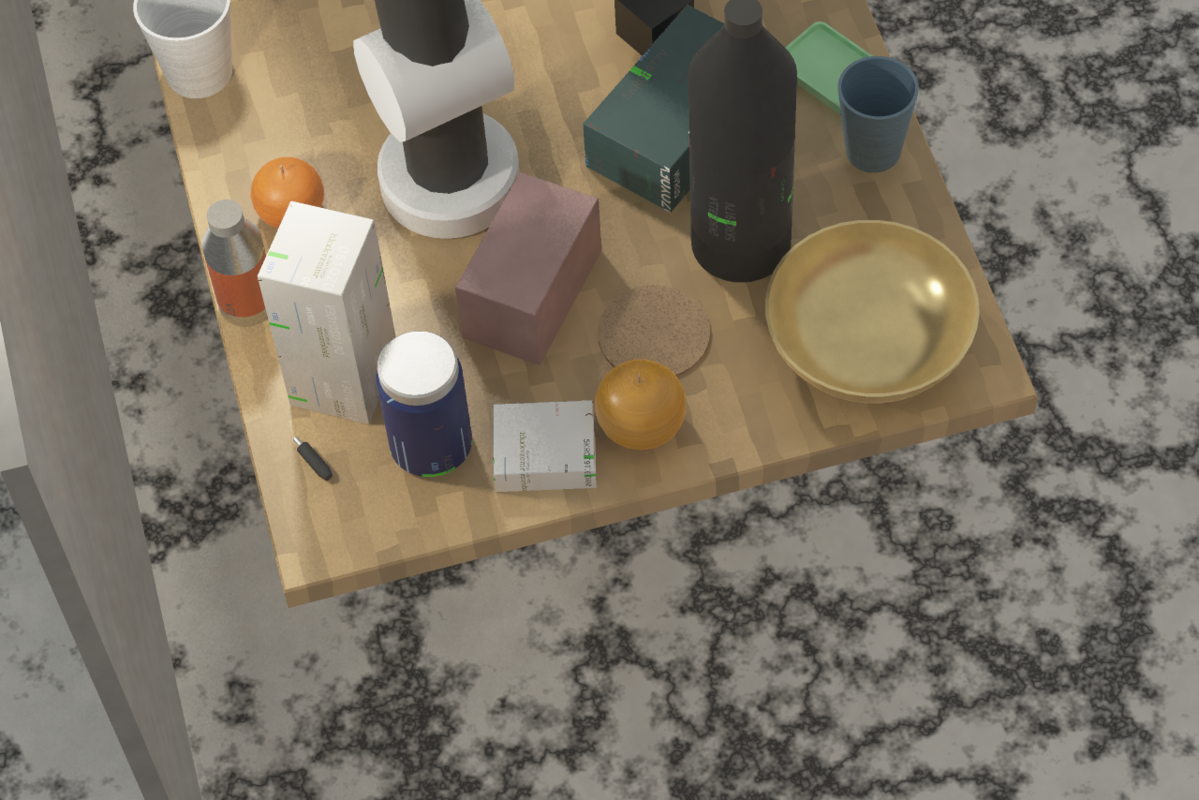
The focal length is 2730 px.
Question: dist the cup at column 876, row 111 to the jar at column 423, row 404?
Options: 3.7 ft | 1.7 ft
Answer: 1.7 ft

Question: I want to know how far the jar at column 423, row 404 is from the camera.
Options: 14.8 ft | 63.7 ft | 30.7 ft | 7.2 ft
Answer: 7.2 ft

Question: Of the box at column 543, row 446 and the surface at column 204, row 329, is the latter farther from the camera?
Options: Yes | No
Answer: Yes

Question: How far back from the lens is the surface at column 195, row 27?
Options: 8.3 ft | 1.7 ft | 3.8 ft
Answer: 8.3 ft

